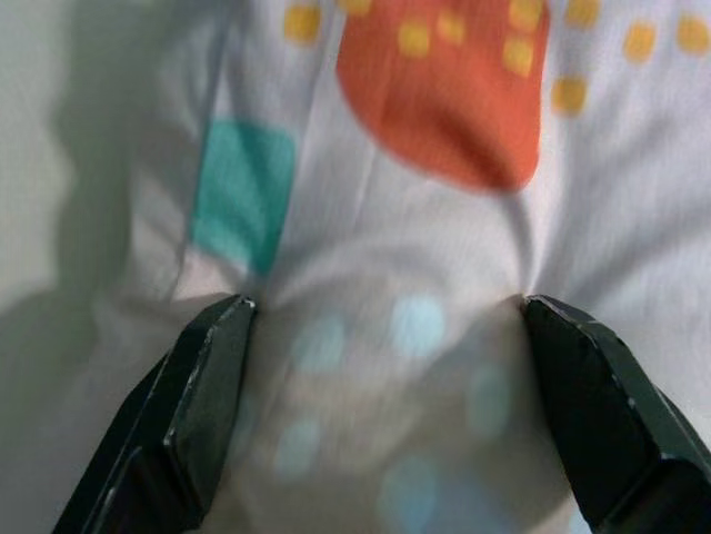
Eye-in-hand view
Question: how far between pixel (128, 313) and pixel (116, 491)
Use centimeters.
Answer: 5.3 cm

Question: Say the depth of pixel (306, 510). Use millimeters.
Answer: 91 mm

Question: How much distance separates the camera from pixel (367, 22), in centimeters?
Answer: 9.8 cm

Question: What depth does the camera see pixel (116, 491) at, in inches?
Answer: 2.4 in

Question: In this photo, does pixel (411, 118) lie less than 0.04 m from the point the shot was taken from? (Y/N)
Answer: N

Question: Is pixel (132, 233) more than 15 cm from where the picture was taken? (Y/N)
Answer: N

